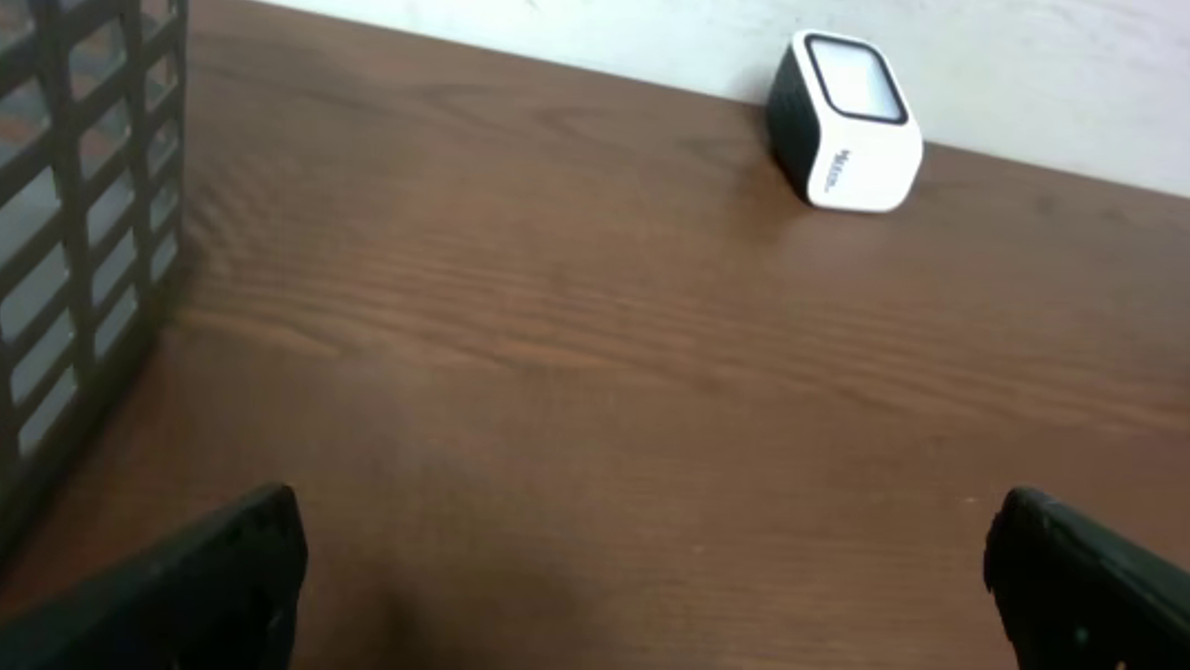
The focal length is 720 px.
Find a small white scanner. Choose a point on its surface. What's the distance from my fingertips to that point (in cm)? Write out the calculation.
Where the fingertips would meet: pixel (634, 528), depth ≈ 9.5 cm
Small white scanner: pixel (845, 134), depth ≈ 48.3 cm
Ahead = object depth − fingertip depth = 48.3 − 9.5 = 38.8 cm
Right of the fingertips ≈ 13.8 cm
Down from the fingertips ≈ -12.7 cm
Distance = √(ahead² + right² + down²) = √(38.8² + 13.8² + (-12.7)²) = 43.1 cm
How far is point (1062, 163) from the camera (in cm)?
70.4
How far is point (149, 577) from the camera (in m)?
0.069
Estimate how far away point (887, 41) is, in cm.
60.7
